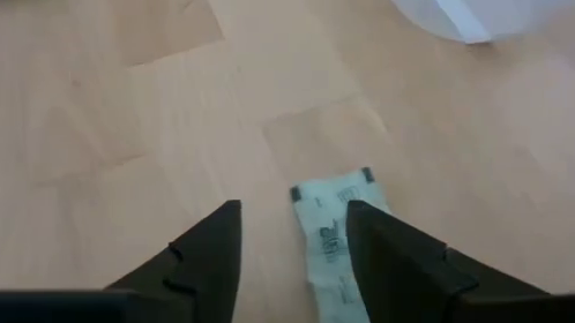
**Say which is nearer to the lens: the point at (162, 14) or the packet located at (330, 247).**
packet located at (330, 247)

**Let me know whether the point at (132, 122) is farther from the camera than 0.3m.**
No.

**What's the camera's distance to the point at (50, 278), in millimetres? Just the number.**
120

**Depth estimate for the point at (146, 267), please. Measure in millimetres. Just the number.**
66

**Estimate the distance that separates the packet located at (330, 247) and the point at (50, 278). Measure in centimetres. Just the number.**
9.5

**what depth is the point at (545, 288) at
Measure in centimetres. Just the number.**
12.9

